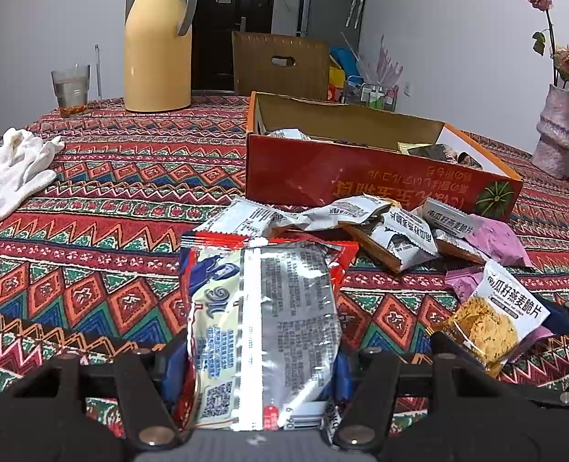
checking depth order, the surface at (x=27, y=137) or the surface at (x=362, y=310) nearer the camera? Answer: surface at (x=362, y=310)
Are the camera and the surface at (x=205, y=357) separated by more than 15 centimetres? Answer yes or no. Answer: no
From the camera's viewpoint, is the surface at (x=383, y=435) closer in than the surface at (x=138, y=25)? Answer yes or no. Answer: yes
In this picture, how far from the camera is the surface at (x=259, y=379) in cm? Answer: 10.8
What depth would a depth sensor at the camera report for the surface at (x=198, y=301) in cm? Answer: 13.6
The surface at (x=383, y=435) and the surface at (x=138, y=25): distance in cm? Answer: 69.7
